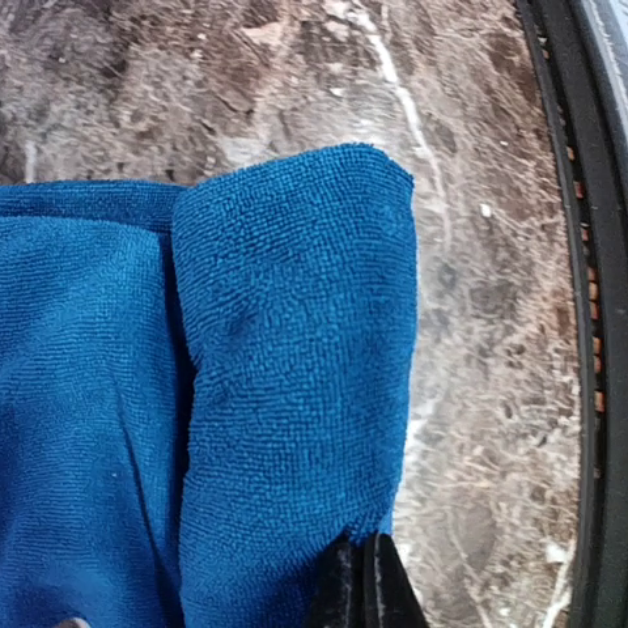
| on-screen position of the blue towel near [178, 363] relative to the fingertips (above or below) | above |
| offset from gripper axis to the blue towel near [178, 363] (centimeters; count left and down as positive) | (4.9, -3.0) |
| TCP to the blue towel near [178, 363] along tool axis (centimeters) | 3.5 |
